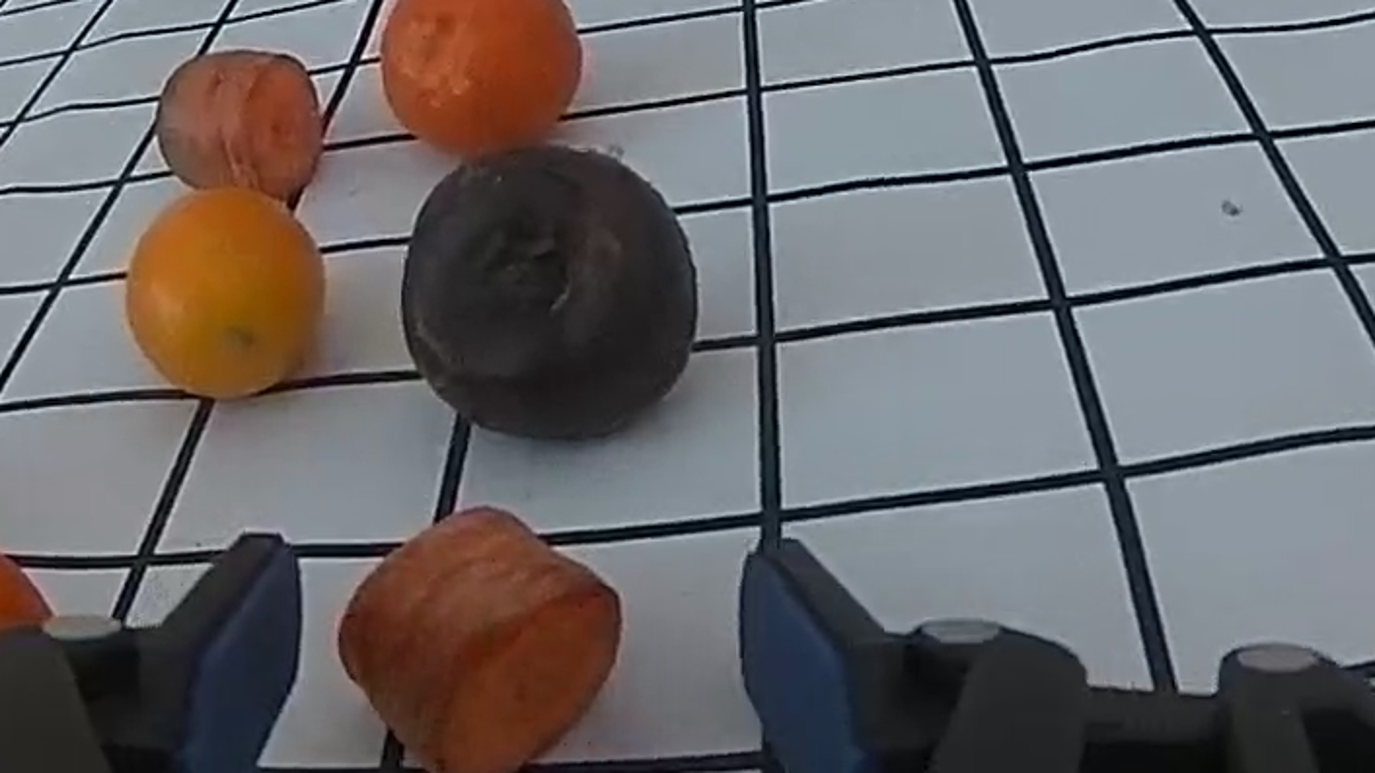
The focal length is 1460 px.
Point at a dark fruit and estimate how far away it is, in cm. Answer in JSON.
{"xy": [552, 279], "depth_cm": 20.5}
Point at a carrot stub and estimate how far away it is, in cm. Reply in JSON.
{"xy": [476, 639], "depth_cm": 15.4}
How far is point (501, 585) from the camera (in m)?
0.159
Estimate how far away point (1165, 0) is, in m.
0.288
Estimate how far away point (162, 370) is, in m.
0.236
